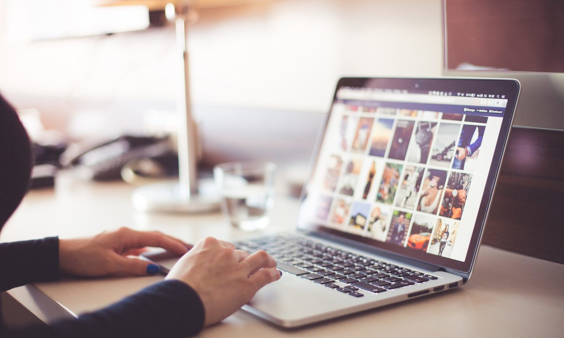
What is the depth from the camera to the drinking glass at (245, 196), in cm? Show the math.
Edge pixels: (245, 161), (245, 231)
Physical size across the view: about 14.3 cm
Size in the image = 231 - 161 = 70 px
Focal length: about 520 px
Distance = focal length * physical size / size in the image = 520 * 14.3 / 70 = 106.2 cm
